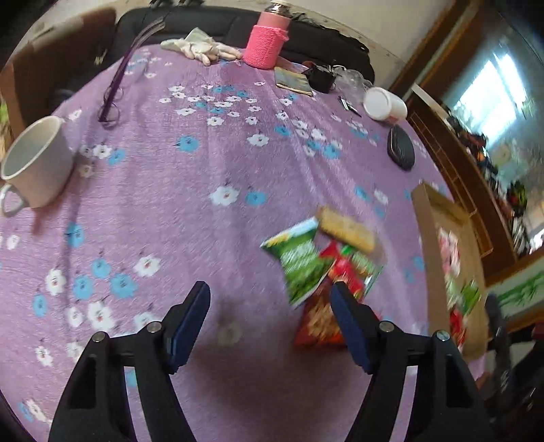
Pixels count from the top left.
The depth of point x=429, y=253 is 24.1 cm.
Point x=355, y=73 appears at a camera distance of 38.9 cm.
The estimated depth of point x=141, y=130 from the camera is 19.9 cm.
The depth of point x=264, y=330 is 15.0 cm.
